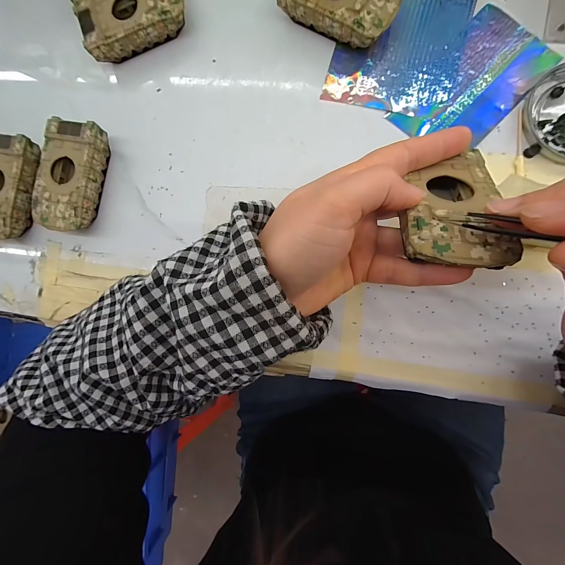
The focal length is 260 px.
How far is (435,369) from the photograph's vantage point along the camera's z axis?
0.209 metres

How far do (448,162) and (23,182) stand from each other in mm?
350

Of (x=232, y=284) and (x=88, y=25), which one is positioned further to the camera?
(x=88, y=25)

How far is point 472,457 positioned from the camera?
13.99 inches

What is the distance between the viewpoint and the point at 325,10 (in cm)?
21.2

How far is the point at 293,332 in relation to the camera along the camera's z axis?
12.7 cm

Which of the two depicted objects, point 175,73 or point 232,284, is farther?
point 175,73

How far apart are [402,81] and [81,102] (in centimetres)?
30.3

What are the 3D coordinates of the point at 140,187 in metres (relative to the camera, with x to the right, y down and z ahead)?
(-0.135, -0.090, 0.249)

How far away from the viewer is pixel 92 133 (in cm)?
22.9

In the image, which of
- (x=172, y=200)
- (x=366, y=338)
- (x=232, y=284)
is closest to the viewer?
(x=232, y=284)

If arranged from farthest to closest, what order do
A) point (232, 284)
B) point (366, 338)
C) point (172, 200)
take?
1. point (172, 200)
2. point (366, 338)
3. point (232, 284)

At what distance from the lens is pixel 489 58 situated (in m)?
0.215

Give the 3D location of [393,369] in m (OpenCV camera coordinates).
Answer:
(0.091, 0.071, 0.213)

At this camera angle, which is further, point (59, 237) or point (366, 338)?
point (59, 237)

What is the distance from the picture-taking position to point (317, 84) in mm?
233

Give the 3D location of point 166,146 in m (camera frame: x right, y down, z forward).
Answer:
(-0.109, -0.128, 0.246)

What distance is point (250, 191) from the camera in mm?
235

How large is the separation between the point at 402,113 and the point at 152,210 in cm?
23.9

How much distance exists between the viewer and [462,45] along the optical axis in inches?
8.67

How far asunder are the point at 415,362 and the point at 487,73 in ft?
0.804

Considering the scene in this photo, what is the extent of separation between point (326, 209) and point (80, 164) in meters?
0.238

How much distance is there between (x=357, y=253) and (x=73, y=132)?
0.874 ft
